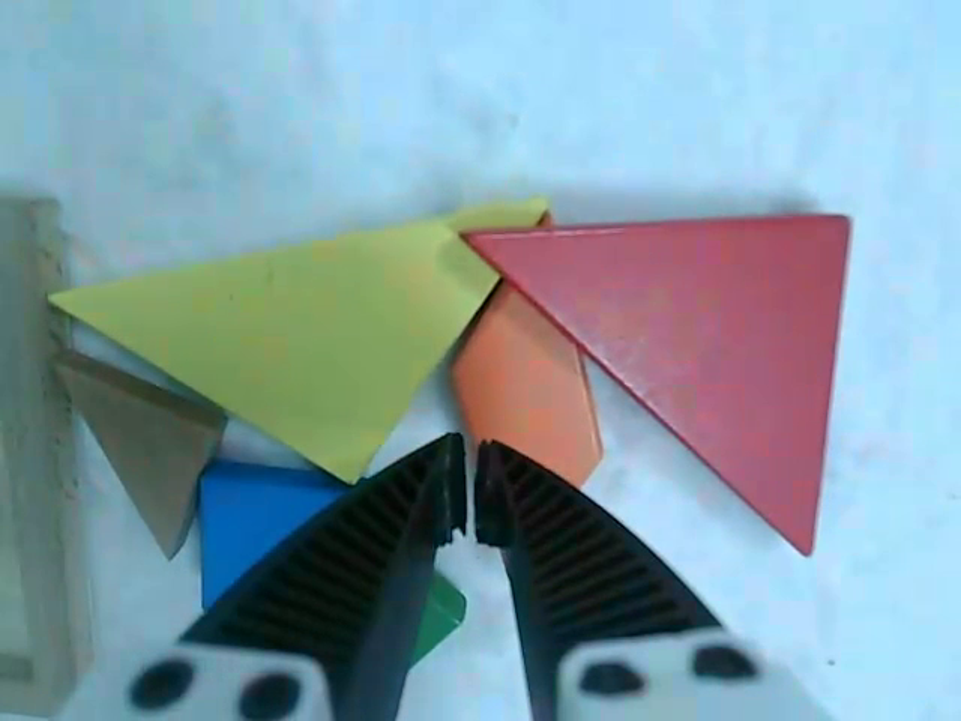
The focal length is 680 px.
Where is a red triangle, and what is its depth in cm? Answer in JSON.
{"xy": [712, 316], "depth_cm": 12.4}
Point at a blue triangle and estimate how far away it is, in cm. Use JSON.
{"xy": [251, 503], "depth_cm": 14.1}
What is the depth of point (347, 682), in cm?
7.7
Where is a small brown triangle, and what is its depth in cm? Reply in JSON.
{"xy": [158, 439], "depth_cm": 13.9}
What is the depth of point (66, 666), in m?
0.168
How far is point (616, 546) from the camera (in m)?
0.099
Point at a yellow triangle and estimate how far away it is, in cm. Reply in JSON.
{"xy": [316, 338], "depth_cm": 13.2}
